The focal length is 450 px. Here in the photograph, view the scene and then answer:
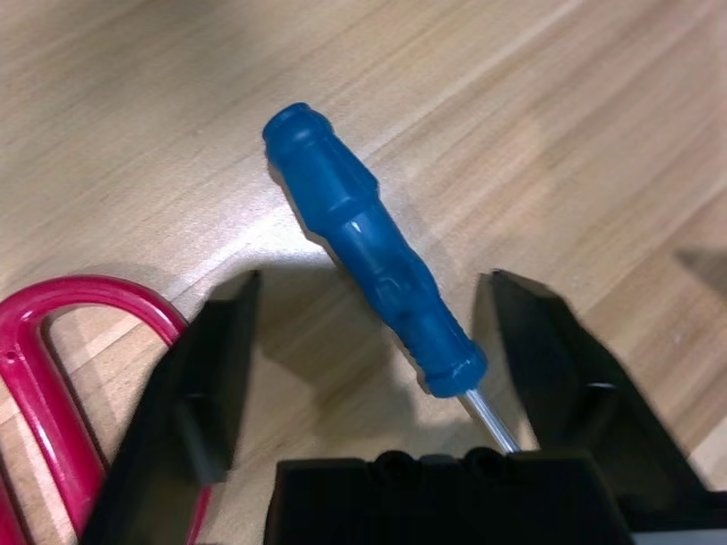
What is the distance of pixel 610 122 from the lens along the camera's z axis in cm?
16.3

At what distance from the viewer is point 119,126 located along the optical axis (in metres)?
0.138

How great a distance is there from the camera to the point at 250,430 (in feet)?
0.466

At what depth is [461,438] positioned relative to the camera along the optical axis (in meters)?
0.151

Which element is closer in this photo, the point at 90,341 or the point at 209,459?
the point at 209,459

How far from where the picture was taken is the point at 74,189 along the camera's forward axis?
135 mm

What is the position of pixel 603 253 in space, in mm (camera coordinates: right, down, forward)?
(87, -8, 162)

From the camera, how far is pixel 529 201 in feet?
0.518

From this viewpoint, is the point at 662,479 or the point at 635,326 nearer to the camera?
the point at 662,479

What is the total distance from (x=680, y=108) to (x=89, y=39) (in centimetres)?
20.7

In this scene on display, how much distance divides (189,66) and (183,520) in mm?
128

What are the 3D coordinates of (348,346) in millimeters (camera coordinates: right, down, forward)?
(-5, 23, 147)

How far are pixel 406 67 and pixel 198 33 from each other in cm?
6.8

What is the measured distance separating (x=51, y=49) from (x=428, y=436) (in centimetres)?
16.9

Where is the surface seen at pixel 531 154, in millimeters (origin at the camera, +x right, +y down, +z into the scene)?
(59, -43, 158)

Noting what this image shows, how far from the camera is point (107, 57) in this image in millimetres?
137

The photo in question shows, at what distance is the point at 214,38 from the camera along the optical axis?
0.466 feet

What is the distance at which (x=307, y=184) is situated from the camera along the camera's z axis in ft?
0.410

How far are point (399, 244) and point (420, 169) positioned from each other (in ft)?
0.123

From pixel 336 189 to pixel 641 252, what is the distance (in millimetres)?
118
